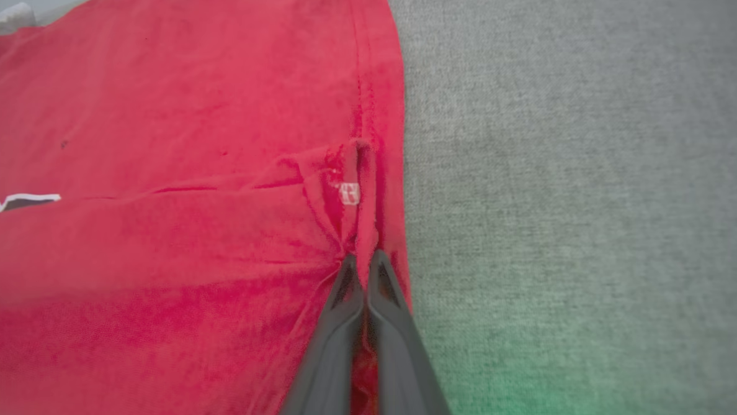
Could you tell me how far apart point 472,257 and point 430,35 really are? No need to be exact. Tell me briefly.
From point 472,257 to point 430,35 it is 4 inches.

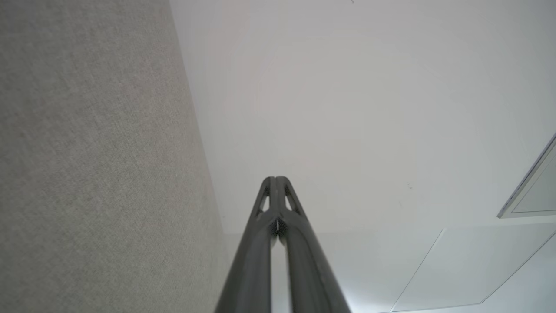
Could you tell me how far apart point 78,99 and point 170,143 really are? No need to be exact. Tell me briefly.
From point 78,99 to point 170,143 it is 5 inches.

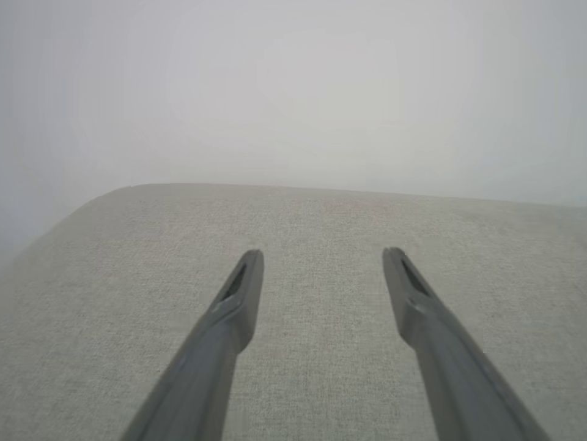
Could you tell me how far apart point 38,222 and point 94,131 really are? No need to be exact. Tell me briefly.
From point 38,222 to point 94,131 it is 12 inches.

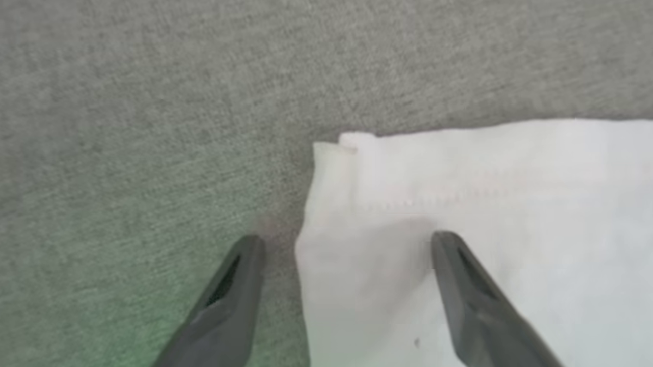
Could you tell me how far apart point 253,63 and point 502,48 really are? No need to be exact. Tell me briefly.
From point 253,63 to point 502,48 it is 3 inches.

